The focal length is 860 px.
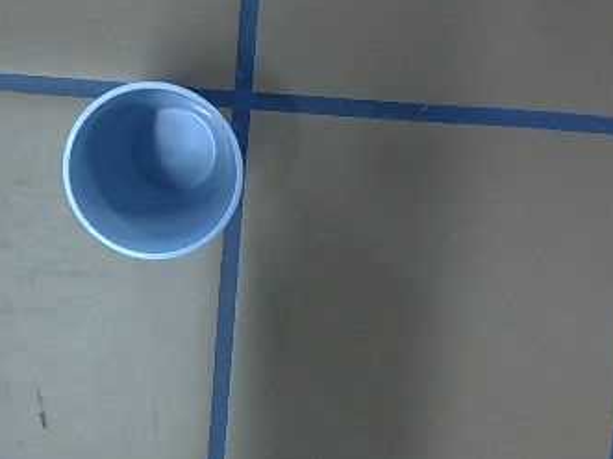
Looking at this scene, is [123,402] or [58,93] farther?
[123,402]

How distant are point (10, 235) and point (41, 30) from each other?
115 millimetres

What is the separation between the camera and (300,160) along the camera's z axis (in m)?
0.479

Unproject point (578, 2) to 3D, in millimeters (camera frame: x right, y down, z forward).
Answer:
(147, -123, 475)

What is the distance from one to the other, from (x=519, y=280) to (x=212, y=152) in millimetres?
190

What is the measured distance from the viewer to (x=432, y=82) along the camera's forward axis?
0.477m

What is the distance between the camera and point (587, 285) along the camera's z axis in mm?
504

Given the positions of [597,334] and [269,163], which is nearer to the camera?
[269,163]

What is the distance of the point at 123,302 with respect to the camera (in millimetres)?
485

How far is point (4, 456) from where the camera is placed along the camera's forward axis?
49.6 centimetres

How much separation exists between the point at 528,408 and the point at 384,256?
0.127 meters

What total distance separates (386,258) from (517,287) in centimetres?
7.8

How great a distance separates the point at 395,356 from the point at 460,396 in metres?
0.046

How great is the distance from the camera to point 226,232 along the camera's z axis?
483 millimetres

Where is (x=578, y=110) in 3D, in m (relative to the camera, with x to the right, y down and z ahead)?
(0.150, -0.066, 0.486)

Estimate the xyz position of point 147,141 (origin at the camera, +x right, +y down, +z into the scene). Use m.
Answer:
(-0.088, -0.048, 0.468)

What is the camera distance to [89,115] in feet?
1.211

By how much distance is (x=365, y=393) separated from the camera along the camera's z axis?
1.660 feet

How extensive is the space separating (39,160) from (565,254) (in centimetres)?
30.1

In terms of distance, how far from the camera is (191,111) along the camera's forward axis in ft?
1.527
